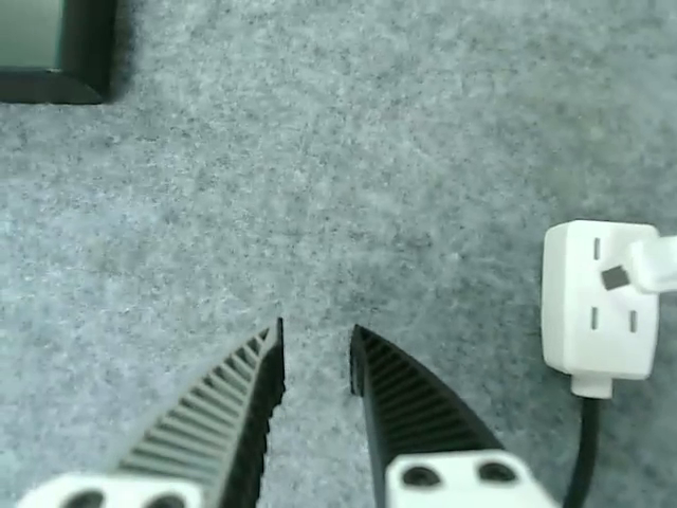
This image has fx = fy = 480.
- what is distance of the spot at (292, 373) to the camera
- about 15.2 cm
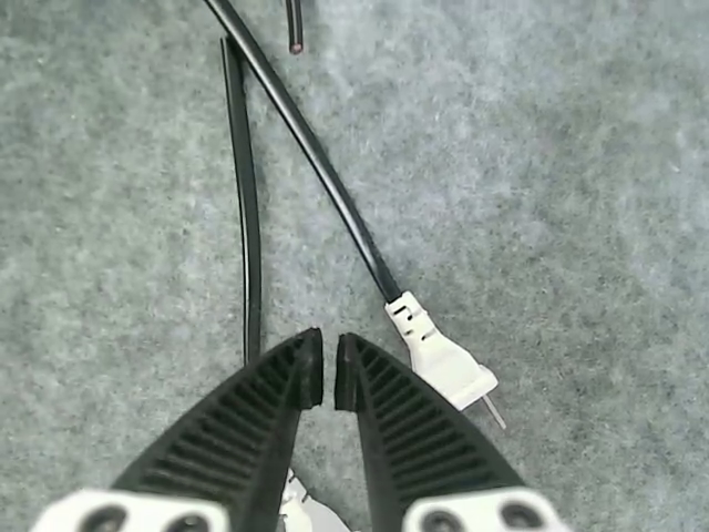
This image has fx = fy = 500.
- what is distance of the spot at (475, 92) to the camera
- about 15.7 cm
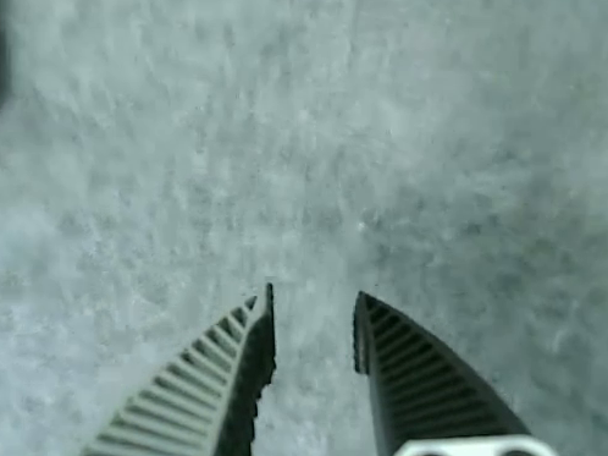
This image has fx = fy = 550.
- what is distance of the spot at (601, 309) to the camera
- about 17.1 cm
